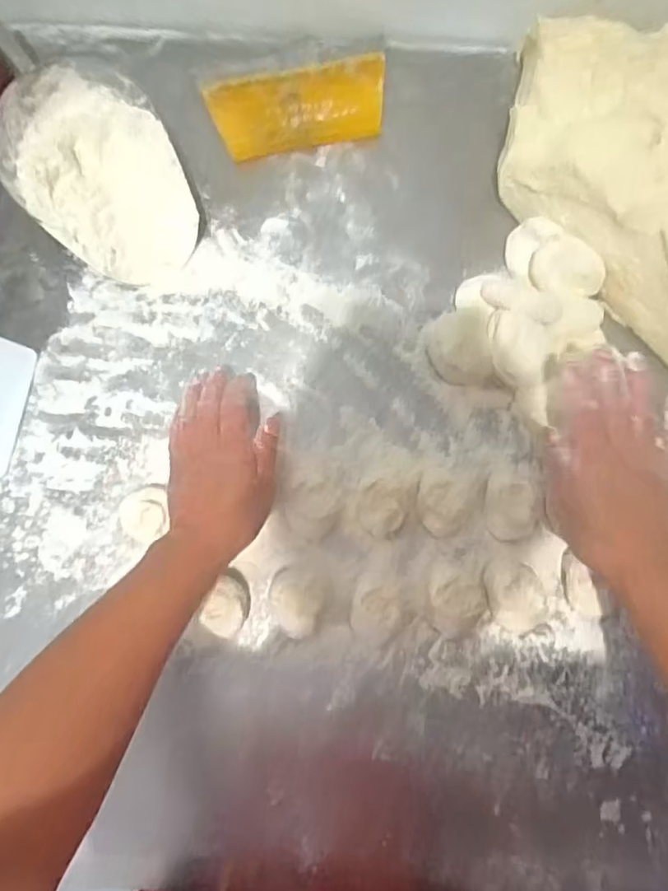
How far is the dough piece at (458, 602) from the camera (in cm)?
46.6
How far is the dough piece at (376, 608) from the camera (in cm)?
46.2
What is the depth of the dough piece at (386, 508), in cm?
47.9
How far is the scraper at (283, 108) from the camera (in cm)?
58.2
